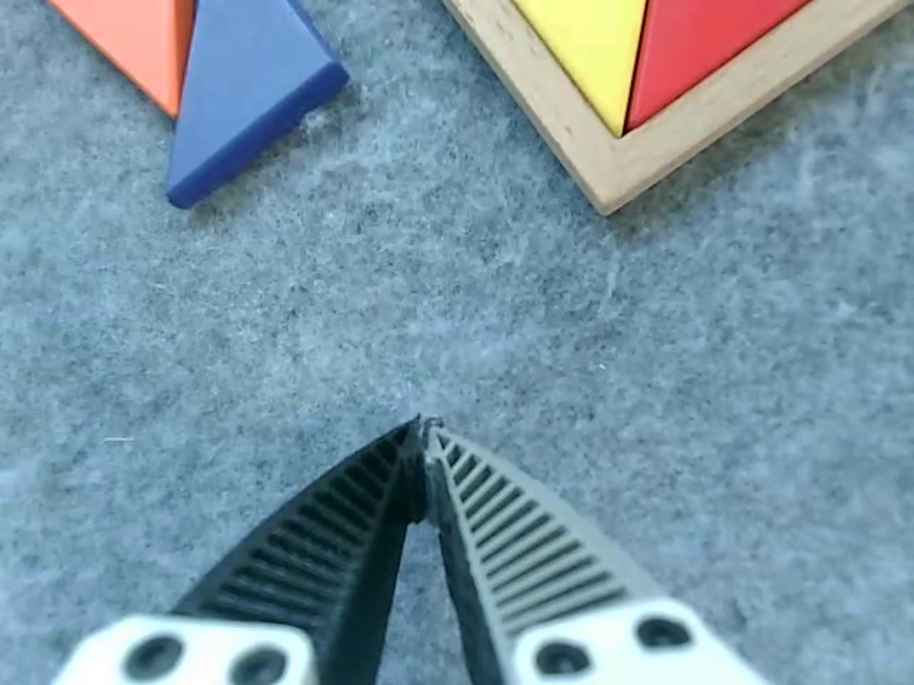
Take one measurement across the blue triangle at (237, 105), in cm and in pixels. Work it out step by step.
Physical size: about 2.6 cm
Edge pixels: (191, 47), (269, 145)
Size in the image = sqrt((269 - 191)^2 + (145 - 47)^2) = 125 px
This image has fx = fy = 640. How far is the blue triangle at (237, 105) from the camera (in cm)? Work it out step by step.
Depth = focal length * physical size / size in the image = 640 * 2.6 / 125 = 13.3 cm
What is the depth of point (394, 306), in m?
0.135
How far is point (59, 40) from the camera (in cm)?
15.2
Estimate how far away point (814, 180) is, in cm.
12.3
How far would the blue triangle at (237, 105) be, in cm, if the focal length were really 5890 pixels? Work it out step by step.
Depth = focal length * physical size / size in the image = 5890 * 2.6 / 125 = 122.5 cm
